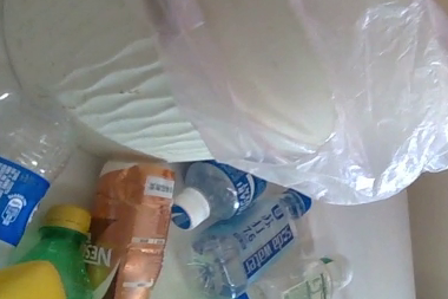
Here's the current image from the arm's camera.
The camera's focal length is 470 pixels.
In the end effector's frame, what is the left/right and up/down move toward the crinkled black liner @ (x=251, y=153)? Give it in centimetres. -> I can't find the crinkled black liner in this picture.
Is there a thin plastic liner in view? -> yes
